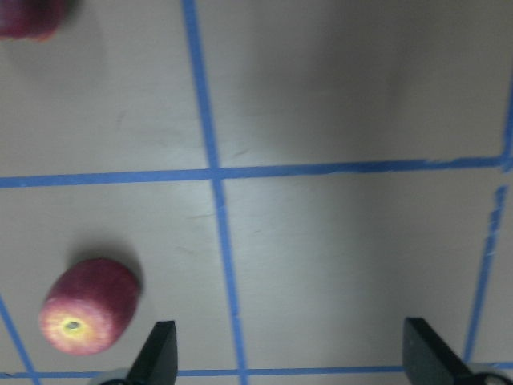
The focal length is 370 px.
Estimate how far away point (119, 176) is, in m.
0.319
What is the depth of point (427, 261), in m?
0.346
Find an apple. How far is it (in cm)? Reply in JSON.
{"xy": [88, 309], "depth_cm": 30.6}
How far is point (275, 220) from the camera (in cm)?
33.3
